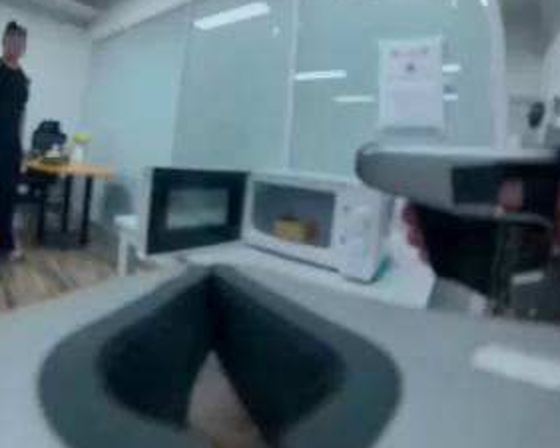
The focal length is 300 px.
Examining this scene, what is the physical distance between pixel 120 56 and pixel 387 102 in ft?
9.246

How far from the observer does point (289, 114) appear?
1.707 m

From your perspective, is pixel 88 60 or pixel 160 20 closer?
pixel 160 20

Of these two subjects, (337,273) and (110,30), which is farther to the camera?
(110,30)

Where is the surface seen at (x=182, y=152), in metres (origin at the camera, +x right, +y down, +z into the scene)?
(-0.748, -0.533, 2.207)

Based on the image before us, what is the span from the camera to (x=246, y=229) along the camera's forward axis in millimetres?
979

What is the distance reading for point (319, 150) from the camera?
5.425ft

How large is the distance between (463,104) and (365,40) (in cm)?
59.5

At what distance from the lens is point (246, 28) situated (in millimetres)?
1765

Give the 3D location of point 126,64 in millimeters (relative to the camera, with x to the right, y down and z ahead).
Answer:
(-1582, -1607, 2541)

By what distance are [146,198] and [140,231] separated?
9.1 cm

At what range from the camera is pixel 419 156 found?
156mm

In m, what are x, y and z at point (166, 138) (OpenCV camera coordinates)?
(-0.929, -0.678, 2.294)

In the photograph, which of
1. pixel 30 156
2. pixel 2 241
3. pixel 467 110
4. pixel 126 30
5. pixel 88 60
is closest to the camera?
pixel 467 110

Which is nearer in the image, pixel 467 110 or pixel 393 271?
pixel 393 271

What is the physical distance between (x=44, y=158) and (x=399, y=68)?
2570 mm

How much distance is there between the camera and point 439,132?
1347 millimetres

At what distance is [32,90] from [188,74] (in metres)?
2.373

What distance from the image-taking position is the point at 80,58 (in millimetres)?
2988

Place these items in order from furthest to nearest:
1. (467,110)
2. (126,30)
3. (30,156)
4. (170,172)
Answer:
(126,30) → (30,156) → (467,110) → (170,172)

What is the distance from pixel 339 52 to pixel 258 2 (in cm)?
75.9

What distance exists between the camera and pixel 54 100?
2.893 meters

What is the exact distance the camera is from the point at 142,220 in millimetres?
704
